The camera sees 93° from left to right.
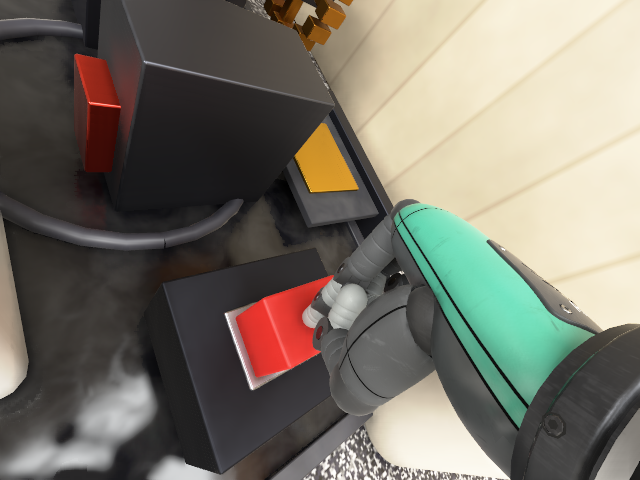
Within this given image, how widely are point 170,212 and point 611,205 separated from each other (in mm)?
504

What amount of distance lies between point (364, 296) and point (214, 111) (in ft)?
0.537

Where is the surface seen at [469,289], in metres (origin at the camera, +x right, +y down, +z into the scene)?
(0.041, 0.014, 0.083)

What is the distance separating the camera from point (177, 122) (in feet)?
0.677

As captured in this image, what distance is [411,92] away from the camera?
1.709 feet

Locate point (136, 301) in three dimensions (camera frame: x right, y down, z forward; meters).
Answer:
(-0.152, 0.051, 0.249)

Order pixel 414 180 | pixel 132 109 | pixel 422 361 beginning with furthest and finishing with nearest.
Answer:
pixel 414 180 > pixel 132 109 > pixel 422 361

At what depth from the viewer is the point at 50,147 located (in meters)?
0.263

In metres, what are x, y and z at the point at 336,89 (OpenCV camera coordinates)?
(0.035, -0.318, 0.637)

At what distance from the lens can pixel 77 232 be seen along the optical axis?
0.238 meters

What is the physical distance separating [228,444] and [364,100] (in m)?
0.589

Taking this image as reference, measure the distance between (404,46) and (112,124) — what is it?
49.0cm

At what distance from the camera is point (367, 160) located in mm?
474

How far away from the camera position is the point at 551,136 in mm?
394

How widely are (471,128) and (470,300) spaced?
0.465 meters

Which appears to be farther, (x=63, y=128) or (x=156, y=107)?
(x=63, y=128)

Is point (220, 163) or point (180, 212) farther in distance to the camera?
point (180, 212)

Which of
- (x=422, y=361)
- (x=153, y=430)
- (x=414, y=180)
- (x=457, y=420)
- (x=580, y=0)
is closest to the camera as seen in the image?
(x=422, y=361)

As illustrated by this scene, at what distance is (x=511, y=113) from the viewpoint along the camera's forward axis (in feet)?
1.384

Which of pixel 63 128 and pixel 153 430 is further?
pixel 63 128

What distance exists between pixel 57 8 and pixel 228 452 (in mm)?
468

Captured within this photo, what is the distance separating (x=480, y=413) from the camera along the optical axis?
0.069 m

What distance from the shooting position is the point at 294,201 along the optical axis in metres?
0.409
